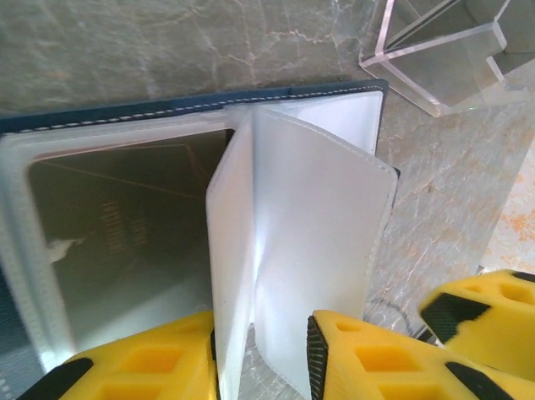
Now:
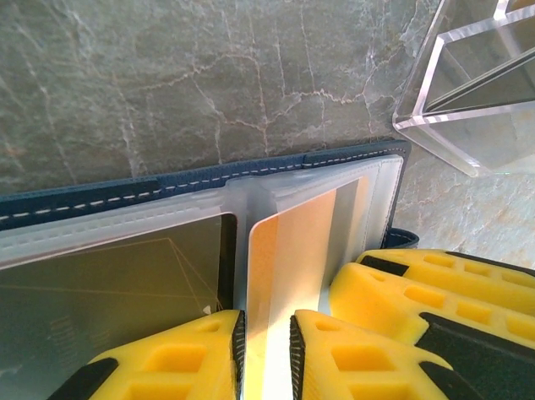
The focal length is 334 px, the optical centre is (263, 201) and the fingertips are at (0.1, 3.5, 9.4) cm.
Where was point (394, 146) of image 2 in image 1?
[372, 84]
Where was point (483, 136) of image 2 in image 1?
[438, 71]
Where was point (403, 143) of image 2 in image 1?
[381, 82]
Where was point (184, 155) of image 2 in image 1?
[189, 85]
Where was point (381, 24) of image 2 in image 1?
out of view
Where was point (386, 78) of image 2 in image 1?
[350, 20]
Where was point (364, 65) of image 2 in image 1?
[331, 8]
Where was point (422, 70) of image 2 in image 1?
[380, 13]
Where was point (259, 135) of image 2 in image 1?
[247, 69]
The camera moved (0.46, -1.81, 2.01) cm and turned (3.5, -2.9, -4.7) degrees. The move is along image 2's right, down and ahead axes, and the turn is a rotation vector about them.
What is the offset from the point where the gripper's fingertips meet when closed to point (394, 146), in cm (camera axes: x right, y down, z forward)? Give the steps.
Match in image 1: (372, 84)
Lens distortion: small
With the camera's turn undone = (372, 84) rotated by (-3.5, 2.9, 4.7) degrees = (397, 114)
Shift in y = 114 − 146 = -32 px
Pixels from centre = 114 − 201 = -87 px
Depth = (focal length × move down − pixels from centre × move ahead) ÷ shift = (334 × (-1.81) − (-87) × 2.01) ÷ (-32) = (-604.54 − (-174.87)) ÷ (-32) = -429.67 ÷ (-32) = 13.4 cm
Right of the camera = (x − centre x) × depth ÷ focal length = (394 − 263) × 13.4 ÷ 334 = 5.3 cm
Down from the camera = (y − centre y) × depth ÷ focal length = (146 − 201) × 13.4 ÷ 334 = -2.2 cm
Offset = (right, down, depth) − fingertips = (5.3, -2.2, 13.4) − (0.1, 3.5, 9.4) = (5.2, -5.7, 4.0) cm
Would closing now pinch that exact spot? no
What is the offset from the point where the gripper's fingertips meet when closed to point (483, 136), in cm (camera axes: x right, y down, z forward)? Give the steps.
Match in image 1: (438, 71)
Lens distortion: small
With the camera's turn undone = (438, 71) rotated by (-3.5, 2.9, 4.7) degrees = (466, 106)
Shift in y = 106 − 136 = -30 px
Pixels from centre = 106 − 201 = -95 px
Depth = (focal length × move down − pixels from centre × move ahead) ÷ shift = (334 × (-1.81) − (-95) × 2.01) ÷ (-30) = (-604.54 − (-190.95)) ÷ (-30) = -413.59 ÷ (-30) = 13.8 cm
Right of the camera = (x − centre x) × depth ÷ focal length = (483 − 263) × 13.8 ÷ 334 = 9.1 cm
Down from the camera = (y − centre y) × depth ÷ focal length = (136 − 201) × 13.8 ÷ 334 = -2.7 cm
Offset = (right, down, depth) − fingertips = (9.1, -2.7, 13.8) − (0.1, 3.5, 9.4) = (9.0, -6.2, 4.4) cm
Would closing now pinch that exact spot? no
